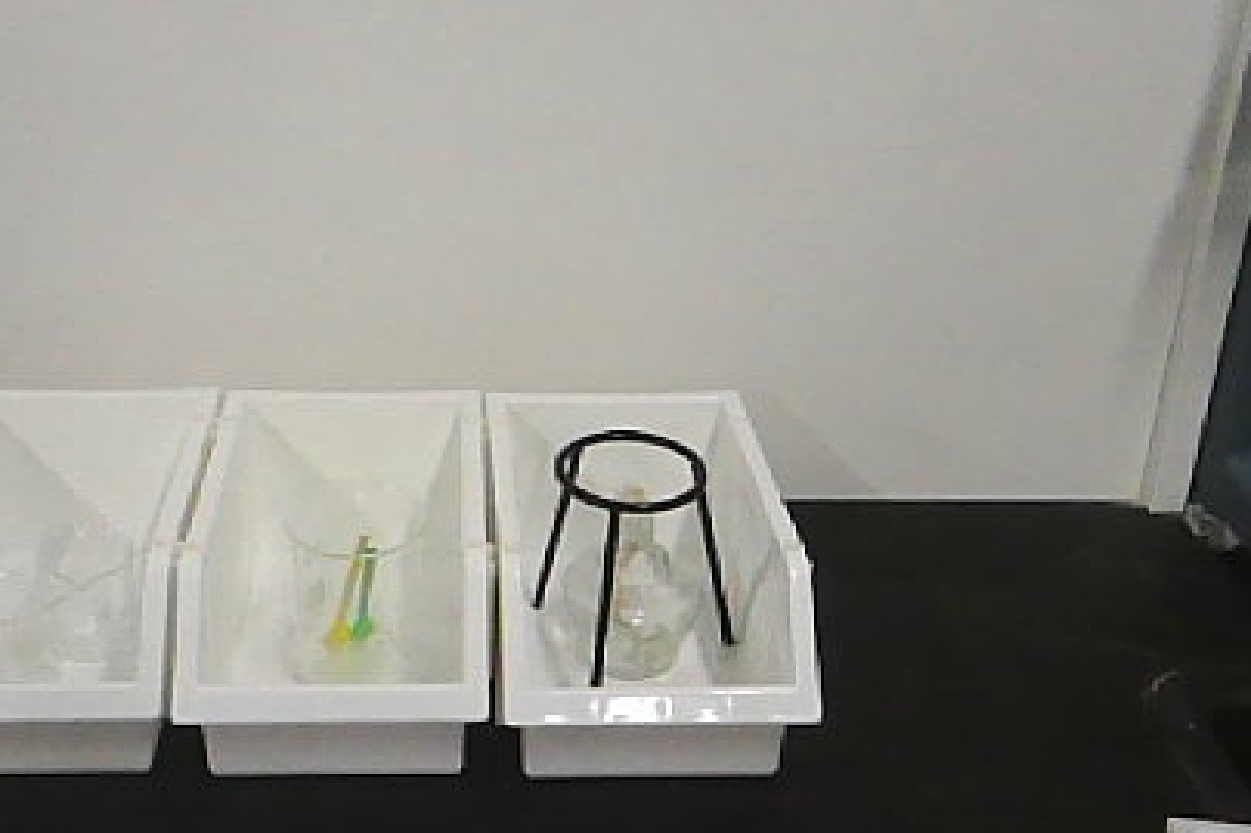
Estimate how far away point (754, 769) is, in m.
0.776
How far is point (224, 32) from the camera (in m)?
0.893
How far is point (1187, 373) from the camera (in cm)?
98.1
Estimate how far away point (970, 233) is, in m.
0.951
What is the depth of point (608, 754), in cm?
76.8
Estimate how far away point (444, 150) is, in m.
0.926
